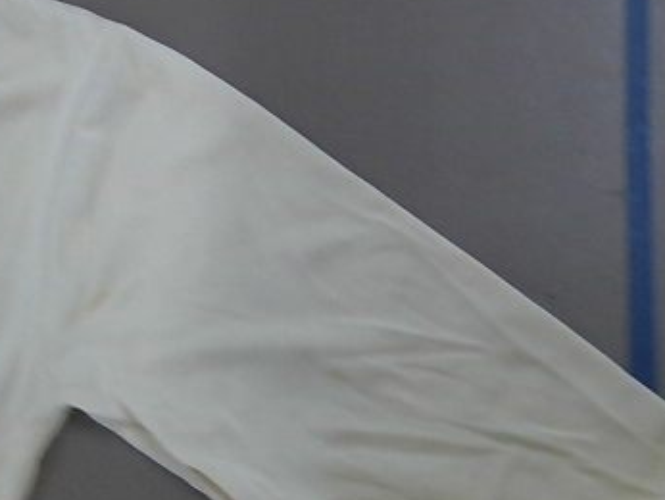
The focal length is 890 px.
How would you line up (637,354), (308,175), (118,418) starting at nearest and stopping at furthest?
1. (637,354)
2. (118,418)
3. (308,175)

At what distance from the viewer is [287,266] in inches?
14.79

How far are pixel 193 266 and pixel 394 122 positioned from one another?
0.108 metres

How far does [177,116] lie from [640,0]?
212 millimetres

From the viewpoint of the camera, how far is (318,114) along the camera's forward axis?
0.399m

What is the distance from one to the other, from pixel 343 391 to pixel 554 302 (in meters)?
0.091

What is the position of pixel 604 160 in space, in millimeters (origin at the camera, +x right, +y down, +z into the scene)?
(112, -37, 370)

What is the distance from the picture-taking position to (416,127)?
1.277 feet

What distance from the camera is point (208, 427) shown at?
35.6cm

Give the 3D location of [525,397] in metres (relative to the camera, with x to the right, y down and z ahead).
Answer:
(0.074, 0.056, 0.340)

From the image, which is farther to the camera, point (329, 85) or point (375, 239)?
point (329, 85)

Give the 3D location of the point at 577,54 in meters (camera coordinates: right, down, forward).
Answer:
(0.106, -0.084, 0.389)

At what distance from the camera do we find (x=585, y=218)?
36.3 centimetres

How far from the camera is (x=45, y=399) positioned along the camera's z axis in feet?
1.220

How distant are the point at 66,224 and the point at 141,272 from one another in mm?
45

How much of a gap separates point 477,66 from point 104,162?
0.174 metres

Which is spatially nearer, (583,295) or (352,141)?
(583,295)

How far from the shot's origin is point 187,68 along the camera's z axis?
41.9 cm

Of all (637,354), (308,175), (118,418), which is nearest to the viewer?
(637,354)

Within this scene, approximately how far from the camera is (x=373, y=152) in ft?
1.273

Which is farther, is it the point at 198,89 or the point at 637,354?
the point at 198,89

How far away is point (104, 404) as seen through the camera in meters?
0.367
